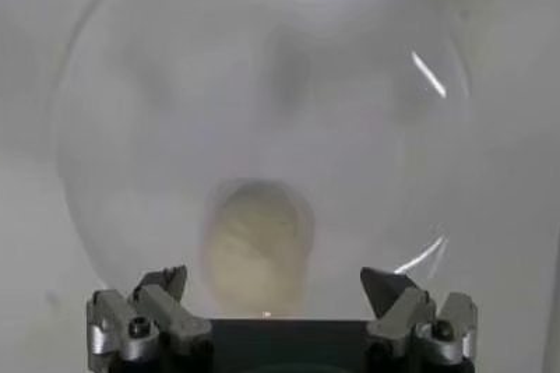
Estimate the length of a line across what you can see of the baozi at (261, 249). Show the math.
Real size ~ 8.0 cm
Edge pixels: (203, 249), (307, 249)
Size in pixels = 307 - 203 = 104 px
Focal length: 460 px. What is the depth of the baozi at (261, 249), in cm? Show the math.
Distance = focal length * real size / size in pixels = 460 * 8.0 / 104 = 35.4 cm
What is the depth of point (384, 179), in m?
0.368
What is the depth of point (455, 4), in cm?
37.5
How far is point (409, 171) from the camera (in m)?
0.371
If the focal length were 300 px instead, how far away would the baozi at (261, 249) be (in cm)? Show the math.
Distance = focal length * real size / size in pixels = 300 * 8.0 / 104 = 23.1 cm
